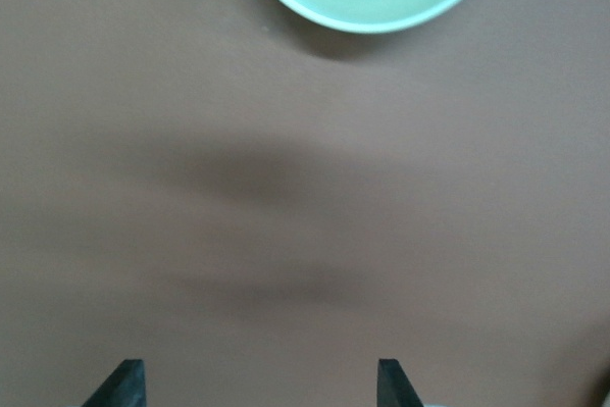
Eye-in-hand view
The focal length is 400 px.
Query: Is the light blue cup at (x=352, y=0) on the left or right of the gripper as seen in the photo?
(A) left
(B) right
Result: (B)
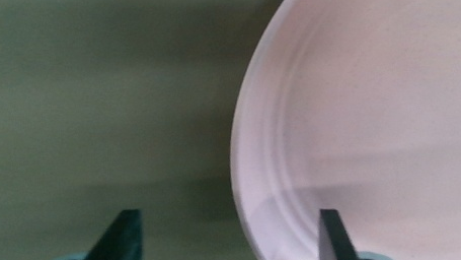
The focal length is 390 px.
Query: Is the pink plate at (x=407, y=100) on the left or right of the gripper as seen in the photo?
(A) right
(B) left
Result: (A)
